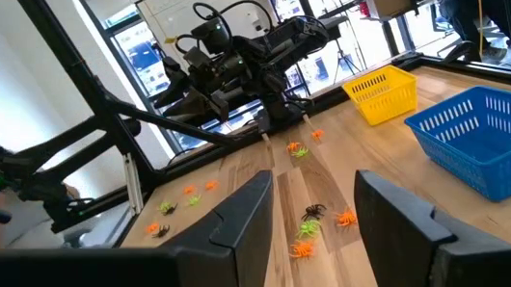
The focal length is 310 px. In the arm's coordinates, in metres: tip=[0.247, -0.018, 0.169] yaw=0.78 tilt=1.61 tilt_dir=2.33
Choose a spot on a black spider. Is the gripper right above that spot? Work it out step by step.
Black spider: at (313, 210)
Where the gripper would land: below the picture
Offset right in the picture ≈ -0.052 m
Offset up in the picture ≈ 0.269 m
Picture right, in the arm's axes = (cos(yaw), sin(yaw)) = (cos(0.78), sin(0.78)) = (0.711, 0.703)
Picture up, in the arm's axes = (-sin(yaw), cos(yaw)) = (-0.703, 0.711)
Move = offset right · picture right + offset up · picture up = -0.052 · (0.711, 0.703) + 0.269 · (-0.703, 0.711) = (-0.226, 0.155) m
Goal = tip + move = (0.247, -0.018) + (-0.226, 0.155) = (0.021, 0.137) m
Length of the move = √((-0.226)² + 0.155²) = 0.274 m
Lined up (within 0.02 m)? 0.274 ≥ 0.02, so no
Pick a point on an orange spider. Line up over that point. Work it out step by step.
Orange spider: at (347, 219)
Where the gripper would land: below the picture
Offset right in the picture ≈ -0.012 m
Offset up in the picture ≈ 0.227 m
Picture right, in the arm's axes = (cos(yaw), sin(yaw)) = (cos(0.78), sin(0.78)) = (0.711, 0.703)
Picture up, in the arm's axes = (-sin(yaw), cos(yaw)) = (-0.703, 0.711)
Move = offset right · picture right + offset up · picture up = -0.012 · (0.711, 0.703) + 0.227 · (-0.703, 0.711) = (-0.168, 0.153) m
Goal = tip + move = (0.247, -0.018) + (-0.168, 0.153) = (0.079, 0.135) m
Length of the move = √((-0.168)² + 0.153²) = 0.227 m
Lined up already (within 0.02 m)? 0.227 ≥ 0.02, so no
